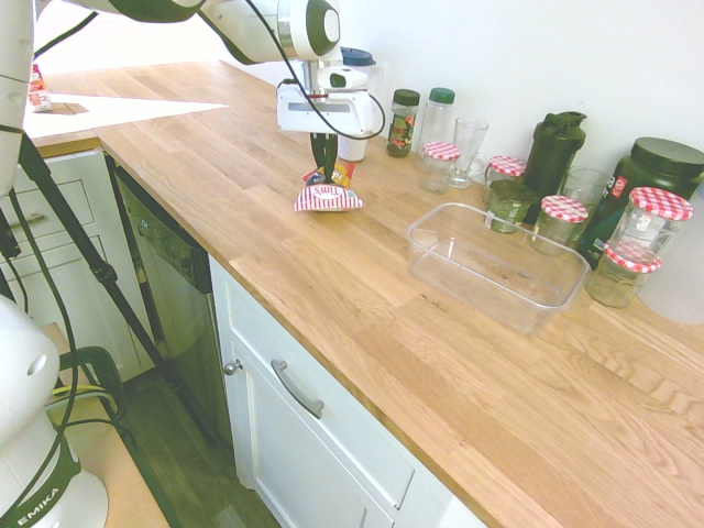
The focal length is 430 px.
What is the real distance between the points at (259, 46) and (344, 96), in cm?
16.3
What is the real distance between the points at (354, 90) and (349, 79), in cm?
2.3
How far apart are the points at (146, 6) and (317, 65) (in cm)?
47.3
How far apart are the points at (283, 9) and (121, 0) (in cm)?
38.4
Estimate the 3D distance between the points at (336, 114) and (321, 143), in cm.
7.6
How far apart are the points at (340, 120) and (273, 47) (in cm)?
17.2
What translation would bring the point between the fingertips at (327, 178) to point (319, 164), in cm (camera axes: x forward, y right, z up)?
-1.8, -1.4, 2.5
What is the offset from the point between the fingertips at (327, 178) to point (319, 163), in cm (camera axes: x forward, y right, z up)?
-1.9, -1.4, 2.7
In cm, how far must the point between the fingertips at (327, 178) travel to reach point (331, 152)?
6.2
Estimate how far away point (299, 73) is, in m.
0.758
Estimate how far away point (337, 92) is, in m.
0.752
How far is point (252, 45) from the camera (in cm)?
66.7
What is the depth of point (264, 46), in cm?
66.5
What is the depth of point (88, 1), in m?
0.320
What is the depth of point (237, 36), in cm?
65.4
